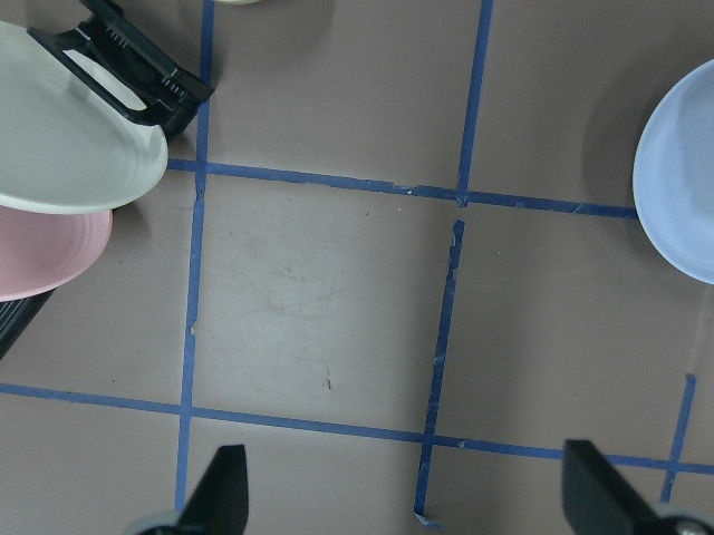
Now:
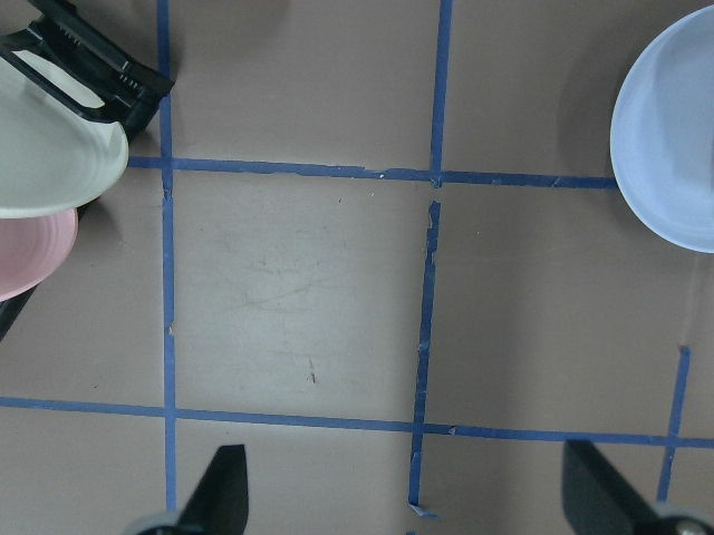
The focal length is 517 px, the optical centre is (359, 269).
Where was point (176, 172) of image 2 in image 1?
[210, 176]
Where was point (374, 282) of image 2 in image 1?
[395, 295]
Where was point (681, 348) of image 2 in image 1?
[687, 376]
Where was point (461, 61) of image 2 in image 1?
[493, 87]
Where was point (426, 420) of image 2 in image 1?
[437, 432]
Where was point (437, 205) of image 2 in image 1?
[461, 224]
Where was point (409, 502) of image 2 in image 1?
[415, 511]
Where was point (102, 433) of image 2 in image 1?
[117, 426]
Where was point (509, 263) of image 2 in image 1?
[527, 284]
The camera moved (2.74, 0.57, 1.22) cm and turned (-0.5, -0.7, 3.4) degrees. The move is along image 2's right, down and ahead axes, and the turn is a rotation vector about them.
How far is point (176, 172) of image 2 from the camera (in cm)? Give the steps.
Match in image 1: (210, 176)
Lens distortion: small
Without the rotation = (210, 176) rotated by (0.5, 0.7, -3.4) degrees = (211, 180)
Parallax in x = 211 - 176 = 35 px
Pixels from centre = 211 - 359 = -148 px
Depth = (focal length · move right - pixels from centre · move ahead) / parallax = (517 · 2.74 - (-148) · 1.22) / 35 = (1416.58 - (-180.56)) / 35 = 1597.14 / 35 = 45.6 cm
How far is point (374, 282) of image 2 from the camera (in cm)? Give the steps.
Match in image 1: (395, 295)
Lens distortion: small
Without the rotation = (395, 295) rotated by (0.5, 0.7, -3.4) degrees = (403, 288)
Parallax in x = 403 - 374 = 29 px
Pixels from centre = 403 - 359 = 44 px
Depth = (focal length · move right - pixels from centre · move ahead) / parallax = (517 · 2.74 - 44 · 1.22) / 29 = (1416.58 - 53.68) / 29 = 1362.9 / 29 = 47.0 cm
